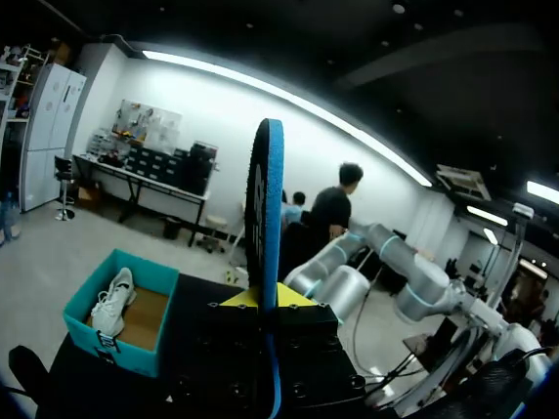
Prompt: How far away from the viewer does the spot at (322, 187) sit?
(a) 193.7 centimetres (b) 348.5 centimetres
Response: (b) 348.5 centimetres

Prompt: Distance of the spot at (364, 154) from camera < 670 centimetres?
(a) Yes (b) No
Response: (a) Yes

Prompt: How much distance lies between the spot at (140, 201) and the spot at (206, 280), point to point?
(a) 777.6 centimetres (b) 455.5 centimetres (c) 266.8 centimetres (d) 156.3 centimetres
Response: (c) 266.8 centimetres

